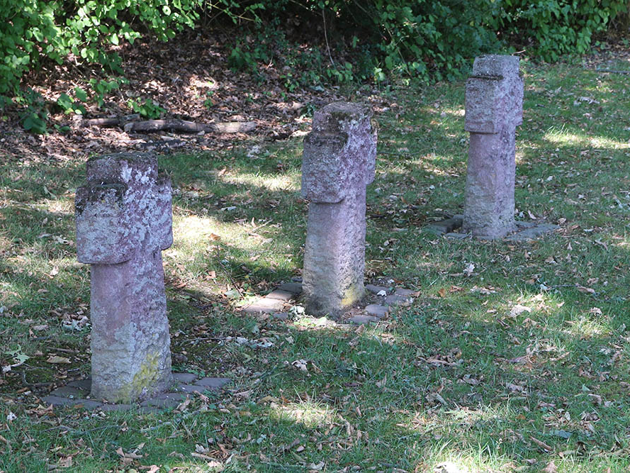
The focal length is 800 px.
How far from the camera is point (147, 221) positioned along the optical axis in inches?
165

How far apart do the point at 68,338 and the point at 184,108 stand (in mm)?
6613

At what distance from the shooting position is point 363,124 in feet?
18.0

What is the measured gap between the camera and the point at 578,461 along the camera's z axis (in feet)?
12.6

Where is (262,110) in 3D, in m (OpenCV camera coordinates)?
(-0.76, -1.82, 11.46)

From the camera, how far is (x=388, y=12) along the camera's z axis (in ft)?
41.3

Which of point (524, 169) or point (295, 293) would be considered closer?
point (295, 293)

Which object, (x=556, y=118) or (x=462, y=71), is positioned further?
(x=462, y=71)

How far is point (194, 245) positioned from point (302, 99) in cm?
564

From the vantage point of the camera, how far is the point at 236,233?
279 inches

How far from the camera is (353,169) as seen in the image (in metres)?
5.47

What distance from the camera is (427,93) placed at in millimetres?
12130

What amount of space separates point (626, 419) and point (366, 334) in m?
1.67

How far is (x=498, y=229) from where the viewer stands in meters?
7.20

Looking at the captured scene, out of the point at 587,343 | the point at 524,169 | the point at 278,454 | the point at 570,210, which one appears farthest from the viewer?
the point at 524,169

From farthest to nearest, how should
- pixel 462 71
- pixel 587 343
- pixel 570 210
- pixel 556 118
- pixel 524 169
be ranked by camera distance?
pixel 462 71, pixel 556 118, pixel 524 169, pixel 570 210, pixel 587 343

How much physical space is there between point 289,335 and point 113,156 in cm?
174

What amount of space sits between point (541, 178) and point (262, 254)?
3809 millimetres

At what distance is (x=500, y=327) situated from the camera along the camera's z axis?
534 cm

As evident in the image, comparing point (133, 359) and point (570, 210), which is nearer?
point (133, 359)

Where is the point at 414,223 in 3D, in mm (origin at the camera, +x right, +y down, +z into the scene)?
(955, -129, 7629)

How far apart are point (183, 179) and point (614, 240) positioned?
435 centimetres

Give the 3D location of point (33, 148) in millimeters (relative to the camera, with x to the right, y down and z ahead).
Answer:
(-3232, -1009, 9099)
